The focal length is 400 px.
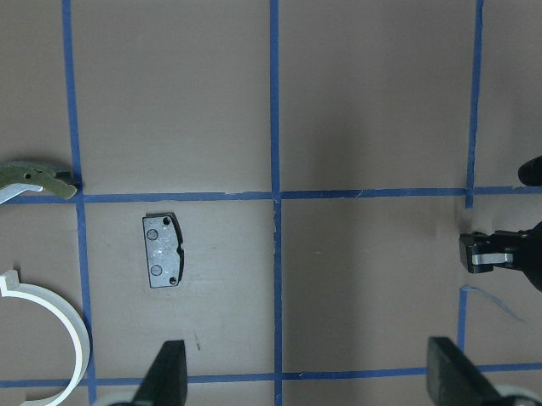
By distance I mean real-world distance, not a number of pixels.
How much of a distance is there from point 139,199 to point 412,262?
0.35 metres

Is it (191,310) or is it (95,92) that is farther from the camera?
(191,310)

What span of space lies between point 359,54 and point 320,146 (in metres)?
0.12

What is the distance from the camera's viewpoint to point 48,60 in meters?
0.46

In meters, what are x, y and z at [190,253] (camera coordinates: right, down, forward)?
(-0.100, 0.063, 0.493)

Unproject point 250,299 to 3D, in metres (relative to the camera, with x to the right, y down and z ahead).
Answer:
(-0.025, 0.122, 0.502)

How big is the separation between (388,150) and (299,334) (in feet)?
0.85

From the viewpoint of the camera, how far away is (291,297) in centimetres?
50.3

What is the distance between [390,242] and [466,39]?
0.26 metres

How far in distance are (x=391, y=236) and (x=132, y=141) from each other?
0.34m

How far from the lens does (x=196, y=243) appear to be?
0.49 m

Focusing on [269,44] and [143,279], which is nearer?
[269,44]

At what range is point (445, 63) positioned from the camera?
1.553 ft

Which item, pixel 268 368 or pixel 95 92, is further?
pixel 268 368

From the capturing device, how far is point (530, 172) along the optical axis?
37.0cm

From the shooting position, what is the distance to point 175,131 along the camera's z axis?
474 mm

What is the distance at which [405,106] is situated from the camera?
479 mm

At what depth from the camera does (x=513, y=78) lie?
1.568 ft

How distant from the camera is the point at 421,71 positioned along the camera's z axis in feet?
1.55

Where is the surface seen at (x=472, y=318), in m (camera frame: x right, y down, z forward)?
(0.263, 0.152, 0.514)

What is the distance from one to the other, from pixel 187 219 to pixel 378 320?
0.908 ft
